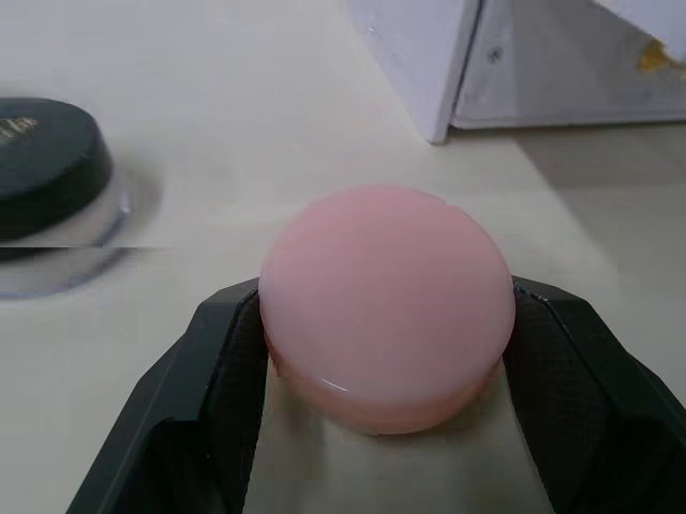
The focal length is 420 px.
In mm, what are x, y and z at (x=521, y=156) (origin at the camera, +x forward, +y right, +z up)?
(172, 73, 40)

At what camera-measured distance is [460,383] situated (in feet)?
0.245

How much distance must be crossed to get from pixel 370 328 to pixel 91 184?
0.291ft

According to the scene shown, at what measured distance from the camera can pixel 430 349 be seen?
7.7 cm

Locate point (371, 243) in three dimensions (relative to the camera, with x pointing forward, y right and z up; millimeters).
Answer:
(90, 6, 2)

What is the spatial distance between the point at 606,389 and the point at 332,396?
0.144 ft

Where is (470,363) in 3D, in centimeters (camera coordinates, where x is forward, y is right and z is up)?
(7.6, 2.3, -2.0)

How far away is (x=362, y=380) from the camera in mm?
75

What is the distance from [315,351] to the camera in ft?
0.255

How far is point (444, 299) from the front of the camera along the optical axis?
8.2cm

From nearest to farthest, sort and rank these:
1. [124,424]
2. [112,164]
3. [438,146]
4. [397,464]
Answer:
[124,424] → [397,464] → [112,164] → [438,146]

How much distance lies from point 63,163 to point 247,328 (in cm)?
7.5

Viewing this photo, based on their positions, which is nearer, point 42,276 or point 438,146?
point 42,276

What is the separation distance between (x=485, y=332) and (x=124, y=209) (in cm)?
11.8

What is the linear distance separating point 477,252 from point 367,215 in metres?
0.025

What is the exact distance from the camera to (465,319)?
0.080 meters

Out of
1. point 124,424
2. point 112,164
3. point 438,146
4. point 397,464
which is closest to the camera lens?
point 124,424

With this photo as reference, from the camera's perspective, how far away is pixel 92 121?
12.2cm

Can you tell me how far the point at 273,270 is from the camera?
88 mm

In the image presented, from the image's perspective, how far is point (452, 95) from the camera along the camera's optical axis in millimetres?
158

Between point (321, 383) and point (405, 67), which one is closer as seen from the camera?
point (321, 383)

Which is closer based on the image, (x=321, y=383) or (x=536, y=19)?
(x=321, y=383)

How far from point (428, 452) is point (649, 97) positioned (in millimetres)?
175
